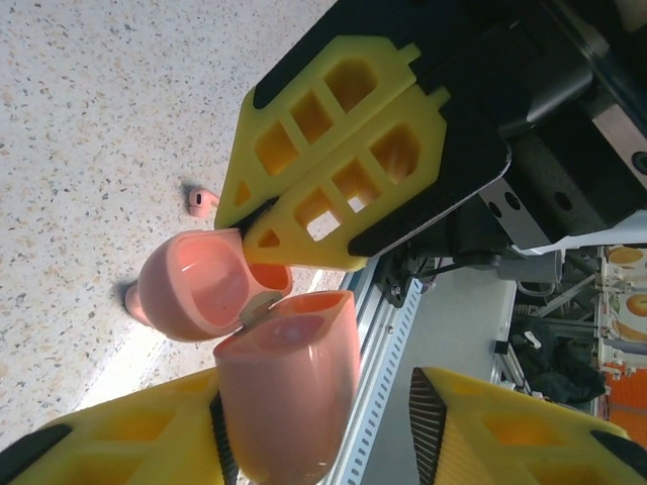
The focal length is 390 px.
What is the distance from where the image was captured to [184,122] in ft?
0.917

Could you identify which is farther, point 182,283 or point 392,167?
point 392,167

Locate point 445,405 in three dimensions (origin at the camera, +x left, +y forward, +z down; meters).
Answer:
(-0.022, 0.071, 0.030)

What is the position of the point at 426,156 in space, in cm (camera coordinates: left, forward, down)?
(-2.1, 8.2, -1.8)

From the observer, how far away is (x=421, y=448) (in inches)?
3.23

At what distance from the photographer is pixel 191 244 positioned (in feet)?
0.263

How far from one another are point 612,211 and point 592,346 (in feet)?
11.136

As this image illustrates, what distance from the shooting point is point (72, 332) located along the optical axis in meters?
0.222

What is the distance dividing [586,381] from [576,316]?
2.013m

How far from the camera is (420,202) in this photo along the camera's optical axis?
0.083m

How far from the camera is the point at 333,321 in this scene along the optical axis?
82 mm

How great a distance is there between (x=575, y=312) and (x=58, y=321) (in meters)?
3.731

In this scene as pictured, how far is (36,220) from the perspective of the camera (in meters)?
0.210

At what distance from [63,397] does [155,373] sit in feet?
0.176

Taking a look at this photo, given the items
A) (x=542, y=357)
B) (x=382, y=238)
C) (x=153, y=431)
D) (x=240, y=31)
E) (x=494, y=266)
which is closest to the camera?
(x=153, y=431)

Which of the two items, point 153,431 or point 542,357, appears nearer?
point 153,431

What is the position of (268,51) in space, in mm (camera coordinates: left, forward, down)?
(48, 344, -168)

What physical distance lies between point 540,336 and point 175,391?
162.3cm

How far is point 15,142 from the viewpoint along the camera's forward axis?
203 millimetres

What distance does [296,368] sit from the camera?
6.6 centimetres

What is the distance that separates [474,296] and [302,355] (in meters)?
0.752

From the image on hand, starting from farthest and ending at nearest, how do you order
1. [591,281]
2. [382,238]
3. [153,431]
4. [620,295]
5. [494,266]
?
1. [591,281]
2. [620,295]
3. [494,266]
4. [382,238]
5. [153,431]

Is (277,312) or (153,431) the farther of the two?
(277,312)
